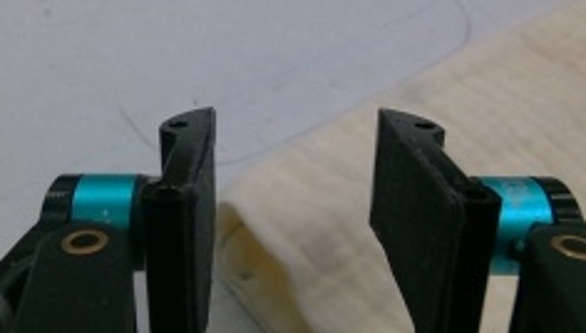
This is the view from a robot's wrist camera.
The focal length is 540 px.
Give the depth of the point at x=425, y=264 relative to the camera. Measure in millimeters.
About 86 millimeters from the camera.
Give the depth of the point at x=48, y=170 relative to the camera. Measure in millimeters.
About 154 millimeters from the camera.
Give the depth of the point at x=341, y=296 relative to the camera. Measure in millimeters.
About 133 millimeters from the camera.
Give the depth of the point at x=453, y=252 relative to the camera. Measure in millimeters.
About 78 millimeters from the camera.
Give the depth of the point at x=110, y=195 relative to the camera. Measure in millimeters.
About 78 millimeters from the camera.
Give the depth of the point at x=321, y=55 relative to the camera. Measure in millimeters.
About 198 millimeters from the camera.
